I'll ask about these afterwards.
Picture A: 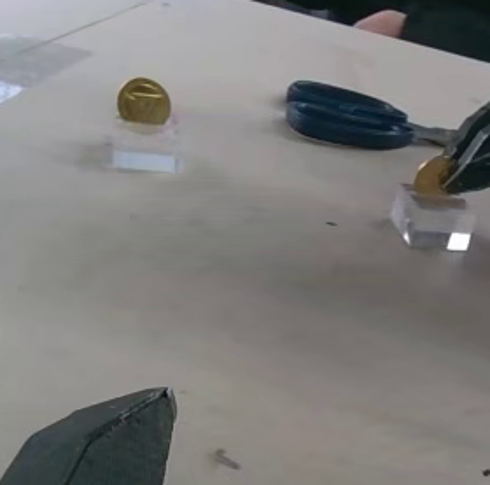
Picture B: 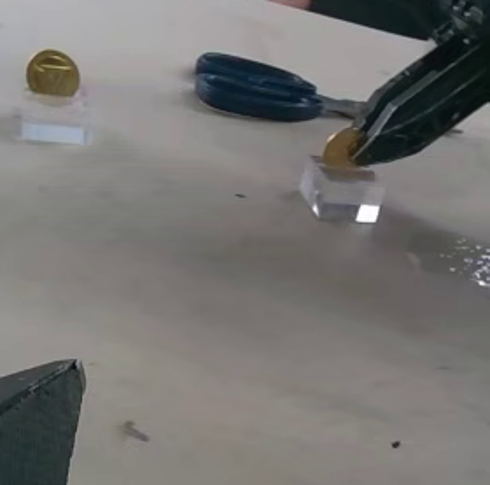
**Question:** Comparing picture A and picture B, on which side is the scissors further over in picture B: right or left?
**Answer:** left

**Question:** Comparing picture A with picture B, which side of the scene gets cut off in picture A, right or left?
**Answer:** right

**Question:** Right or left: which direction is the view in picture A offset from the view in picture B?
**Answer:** left

